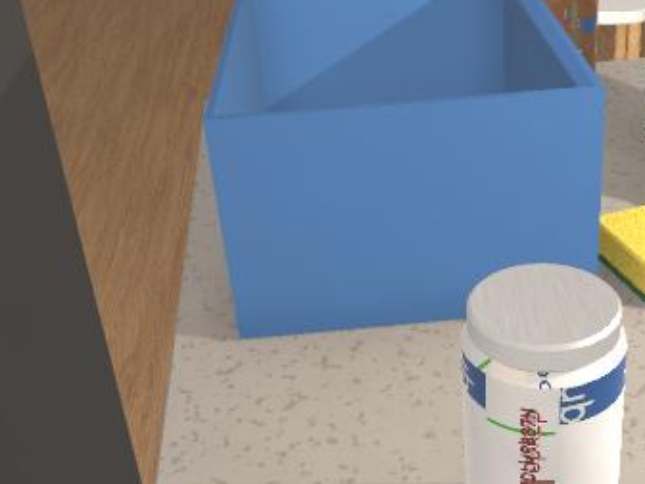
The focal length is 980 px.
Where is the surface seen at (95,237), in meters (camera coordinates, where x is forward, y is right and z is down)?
(2.415, -0.539, -0.013)

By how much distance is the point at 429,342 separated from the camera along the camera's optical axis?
69.0 cm

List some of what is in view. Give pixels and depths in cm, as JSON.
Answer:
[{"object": "jar", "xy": [542, 421], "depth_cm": 43.7}]

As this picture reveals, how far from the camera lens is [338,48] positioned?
39.20 inches

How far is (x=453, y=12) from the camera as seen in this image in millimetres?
976

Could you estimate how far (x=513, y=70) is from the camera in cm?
94.7

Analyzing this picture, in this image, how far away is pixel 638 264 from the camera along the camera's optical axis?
2.293 ft

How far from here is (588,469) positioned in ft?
1.49

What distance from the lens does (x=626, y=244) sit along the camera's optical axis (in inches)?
28.13

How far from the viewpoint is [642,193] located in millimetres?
850

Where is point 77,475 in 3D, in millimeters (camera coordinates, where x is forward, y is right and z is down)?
(1105, -264, 253)

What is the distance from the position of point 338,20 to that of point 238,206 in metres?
0.38

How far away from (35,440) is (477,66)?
57.0 cm
